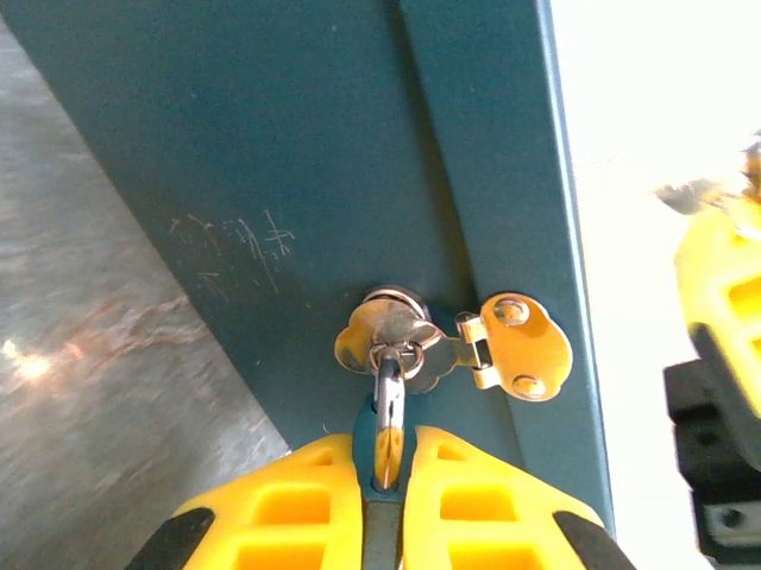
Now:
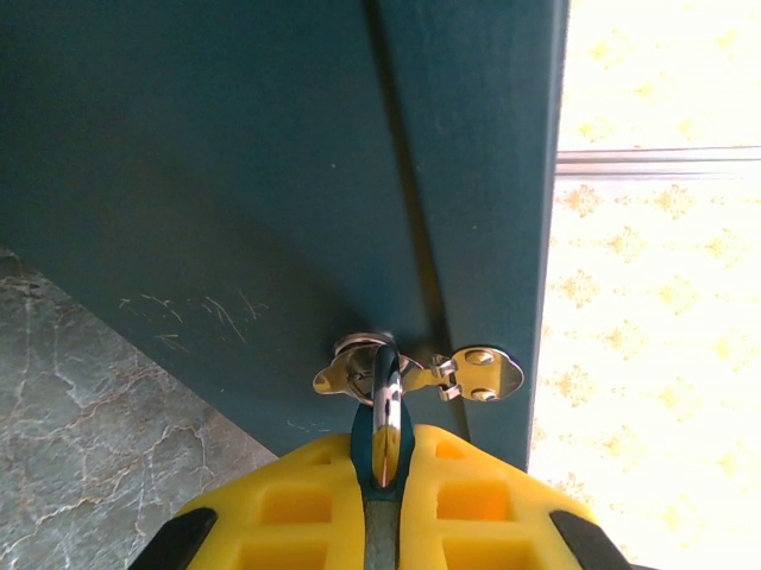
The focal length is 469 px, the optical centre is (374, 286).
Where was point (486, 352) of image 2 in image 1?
moved
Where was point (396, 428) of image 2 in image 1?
moved
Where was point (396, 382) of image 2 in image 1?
moved
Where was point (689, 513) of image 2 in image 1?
out of view
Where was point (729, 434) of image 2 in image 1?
out of view
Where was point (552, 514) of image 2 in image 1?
on the gripper
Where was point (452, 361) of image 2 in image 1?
moved
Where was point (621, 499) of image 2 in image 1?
out of view
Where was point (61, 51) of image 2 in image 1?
out of view
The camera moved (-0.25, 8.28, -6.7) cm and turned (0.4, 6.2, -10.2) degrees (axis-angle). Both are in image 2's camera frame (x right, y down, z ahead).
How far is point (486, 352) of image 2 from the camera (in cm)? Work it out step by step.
Same point in image 1: it moved, so can't triangulate
Depth ~ 8.5 cm
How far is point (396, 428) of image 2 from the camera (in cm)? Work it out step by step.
Same point in image 1: it moved, so can't triangulate
Depth ~ 7.5 cm
